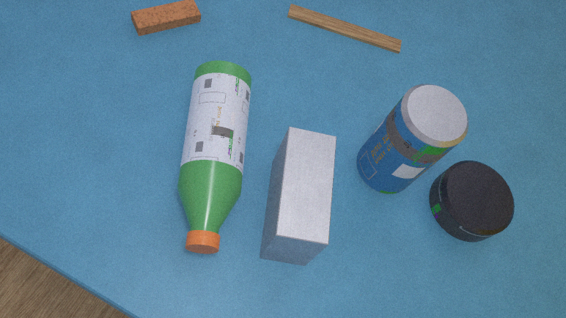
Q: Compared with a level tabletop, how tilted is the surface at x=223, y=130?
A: 10°
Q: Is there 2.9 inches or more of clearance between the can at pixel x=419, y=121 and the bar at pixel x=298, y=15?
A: Yes
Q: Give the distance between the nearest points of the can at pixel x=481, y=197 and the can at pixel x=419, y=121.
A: 0.9 inches
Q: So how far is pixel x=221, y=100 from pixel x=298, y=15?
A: 7.9 inches
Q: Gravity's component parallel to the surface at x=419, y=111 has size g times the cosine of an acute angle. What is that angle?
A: 90°
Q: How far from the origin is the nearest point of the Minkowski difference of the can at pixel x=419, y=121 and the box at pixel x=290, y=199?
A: 1.9 inches
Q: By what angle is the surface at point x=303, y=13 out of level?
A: 0°
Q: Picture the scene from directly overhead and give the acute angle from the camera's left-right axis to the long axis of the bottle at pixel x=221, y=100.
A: 87°
